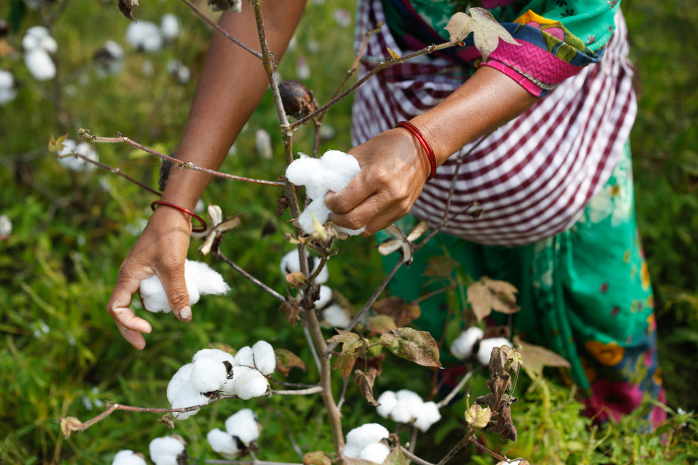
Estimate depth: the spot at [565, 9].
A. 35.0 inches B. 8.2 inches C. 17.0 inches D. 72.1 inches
A. 35.0 inches

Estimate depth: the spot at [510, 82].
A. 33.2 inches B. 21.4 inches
A. 33.2 inches

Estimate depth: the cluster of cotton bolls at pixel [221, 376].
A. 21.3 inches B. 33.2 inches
B. 33.2 inches

